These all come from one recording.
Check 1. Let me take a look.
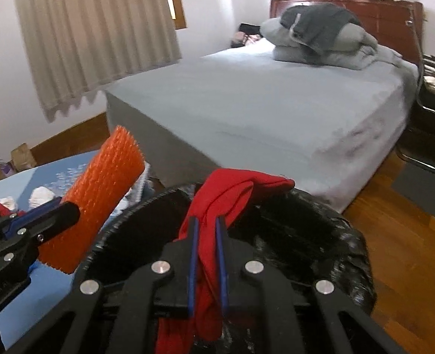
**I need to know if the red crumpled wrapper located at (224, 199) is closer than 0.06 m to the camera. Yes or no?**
no

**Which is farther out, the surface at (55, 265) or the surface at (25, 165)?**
the surface at (25, 165)

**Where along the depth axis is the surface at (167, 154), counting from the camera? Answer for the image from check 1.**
approximately 0.835 m

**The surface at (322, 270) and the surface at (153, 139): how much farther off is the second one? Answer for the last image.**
approximately 0.716 m

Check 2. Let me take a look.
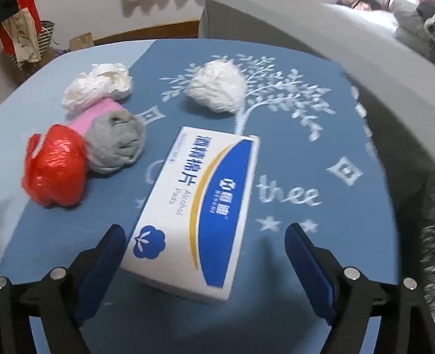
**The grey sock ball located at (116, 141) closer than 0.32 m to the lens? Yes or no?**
yes

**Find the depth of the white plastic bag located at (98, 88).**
approximately 0.188 m

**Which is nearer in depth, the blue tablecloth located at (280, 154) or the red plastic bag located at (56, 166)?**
the red plastic bag

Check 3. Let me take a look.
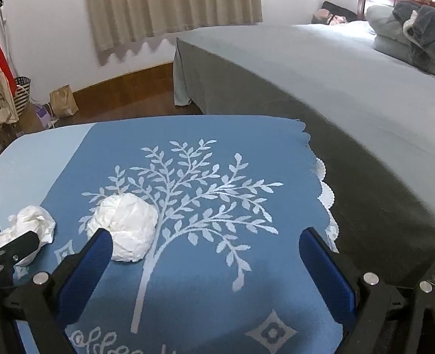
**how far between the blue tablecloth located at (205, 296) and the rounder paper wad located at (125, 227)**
approximately 0.077 m

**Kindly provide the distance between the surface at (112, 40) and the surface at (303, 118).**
approximately 1.706 m

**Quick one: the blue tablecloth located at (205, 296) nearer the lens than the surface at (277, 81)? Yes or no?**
yes

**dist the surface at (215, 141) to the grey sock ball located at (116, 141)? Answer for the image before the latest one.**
approximately 0.072 m

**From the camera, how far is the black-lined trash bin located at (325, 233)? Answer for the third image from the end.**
approximately 0.241 m

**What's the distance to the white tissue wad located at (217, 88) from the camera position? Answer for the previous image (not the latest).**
approximately 0.189 m

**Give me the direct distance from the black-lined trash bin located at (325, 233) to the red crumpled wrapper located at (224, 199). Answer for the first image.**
approximately 0.176 m

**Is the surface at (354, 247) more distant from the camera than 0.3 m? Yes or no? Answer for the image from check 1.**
no

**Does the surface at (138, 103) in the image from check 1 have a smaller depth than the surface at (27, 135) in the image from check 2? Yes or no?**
no

